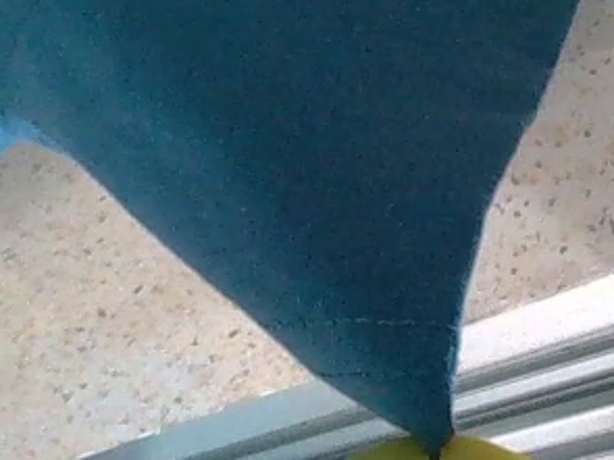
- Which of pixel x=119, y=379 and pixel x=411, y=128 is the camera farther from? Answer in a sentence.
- Pixel x=119, y=379 is the more distant one.
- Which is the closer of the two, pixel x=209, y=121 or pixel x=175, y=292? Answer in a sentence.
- Pixel x=209, y=121 is nearer.
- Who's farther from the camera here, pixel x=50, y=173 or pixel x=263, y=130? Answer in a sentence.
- It's pixel x=50, y=173.
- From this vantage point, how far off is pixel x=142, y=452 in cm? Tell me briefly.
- About 42.3 cm.
